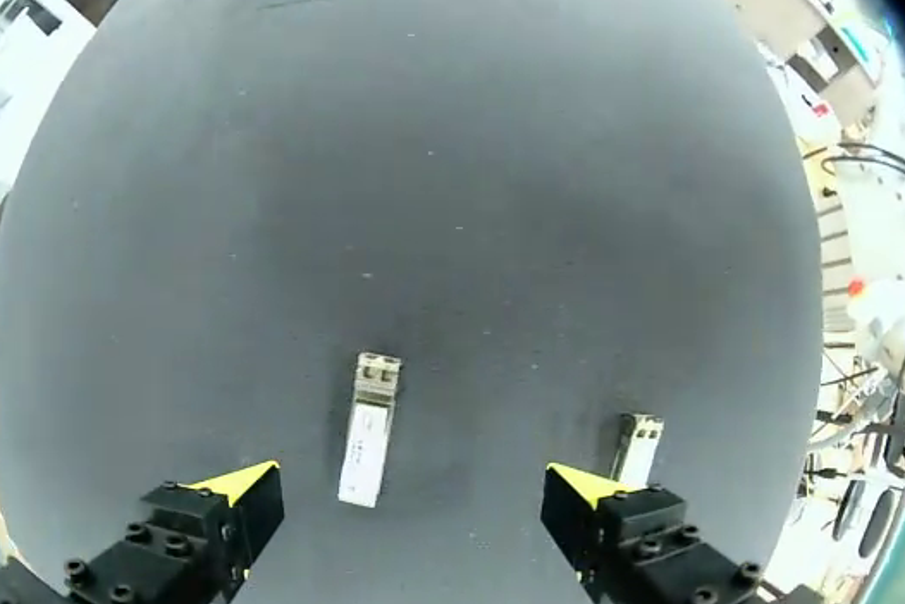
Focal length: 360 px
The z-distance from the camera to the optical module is 12.0 cm.
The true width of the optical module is 1.5 cm.
